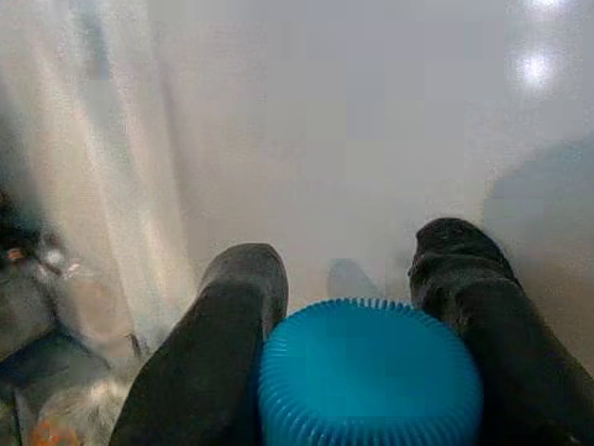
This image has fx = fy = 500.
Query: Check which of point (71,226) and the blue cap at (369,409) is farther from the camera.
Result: Point (71,226)
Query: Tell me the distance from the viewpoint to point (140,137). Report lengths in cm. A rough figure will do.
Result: 31 centimetres
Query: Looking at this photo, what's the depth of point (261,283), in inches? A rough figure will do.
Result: 3 inches
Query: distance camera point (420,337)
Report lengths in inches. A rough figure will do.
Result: 3 inches
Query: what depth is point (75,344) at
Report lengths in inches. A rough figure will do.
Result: 21 inches
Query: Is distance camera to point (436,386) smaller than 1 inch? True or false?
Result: False
